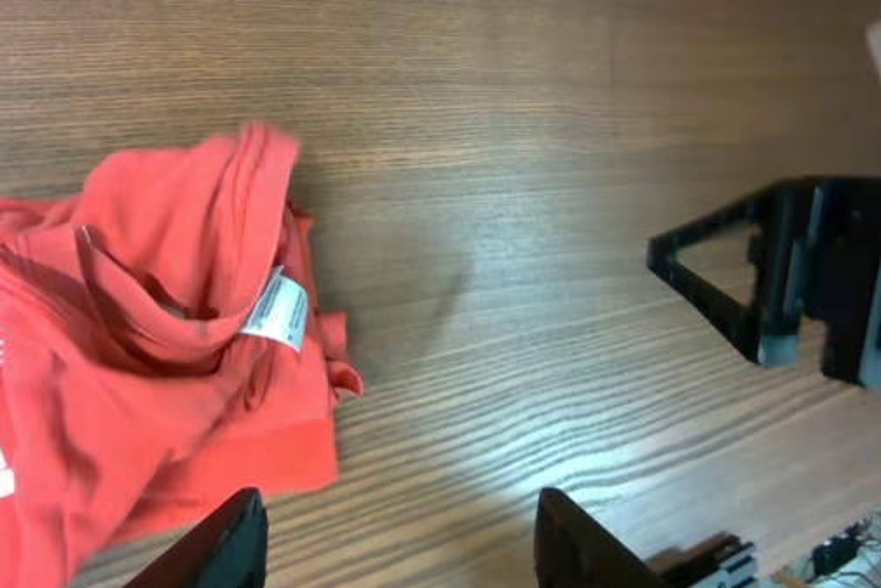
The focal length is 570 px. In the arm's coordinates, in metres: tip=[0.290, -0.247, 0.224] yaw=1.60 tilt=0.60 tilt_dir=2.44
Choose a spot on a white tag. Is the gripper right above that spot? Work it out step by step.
White tag: pixel (278, 314)
Spot straight below the gripper: (240, 380)
Gap right in the image ≈ 0.016 m
Gap up in the image ≈ 0.030 m
Image right, in the arm's axes = (cos(yaw), sin(yaw)) = (cos(1.60), sin(1.60)) = (-0.029, 1.000)
Image up, in the arm's axes = (-sin(yaw), cos(yaw)) = (-1.000, -0.029)
Move = gap right × image right + gap up × image up = 0.016 × (-0.029, 1.000) + 0.030 × (-1.000, -0.029) = (-0.030, 0.015) m
Target = tip + move = (0.290, -0.247) + (-0.030, 0.015) = (0.260, -0.232) m
Distance to move = √((-0.030)² + 0.015²) = 0.034 m
Lined up (within 0.02 m)? 0.034 ≥ 0.02, so no
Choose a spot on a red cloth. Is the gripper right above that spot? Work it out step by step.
Red cloth: pixel (65, 377)
Spot straight below the gripper: (240, 380)
Gap right in the image ≈ -0.068 m
Gap up in the image ≈ 0.005 m
Image right, in the arm's axes = (cos(yaw), sin(yaw)) = (cos(1.60), sin(1.60)) = (-0.029, 1.000)
Image up, in the arm's axes = (-sin(yaw), cos(yaw)) = (-1.000, -0.029)
Move = gap right × image right + gap up × image up = -0.068 × (-0.029, 1.000) + 0.005 × (-1.000, -0.029) = (-0.003, -0.068) m
Target = tip + move = (0.290, -0.247) + (-0.003, -0.068) = (0.287, -0.315) m
Distance to move = √((-0.003)² + (-0.068)²) = 0.068 m
Lined up (within 0.02 m)? 0.068 ≥ 0.02, so no
